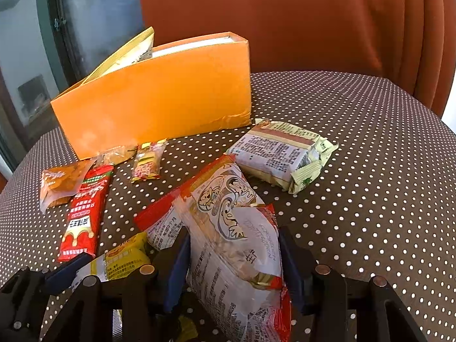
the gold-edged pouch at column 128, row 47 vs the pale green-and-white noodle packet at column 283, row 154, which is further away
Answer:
the gold-edged pouch
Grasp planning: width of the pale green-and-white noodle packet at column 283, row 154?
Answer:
8.3 centimetres
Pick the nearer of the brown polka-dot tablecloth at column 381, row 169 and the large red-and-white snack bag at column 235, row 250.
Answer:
the large red-and-white snack bag
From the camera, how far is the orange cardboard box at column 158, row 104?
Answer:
21.0 centimetres
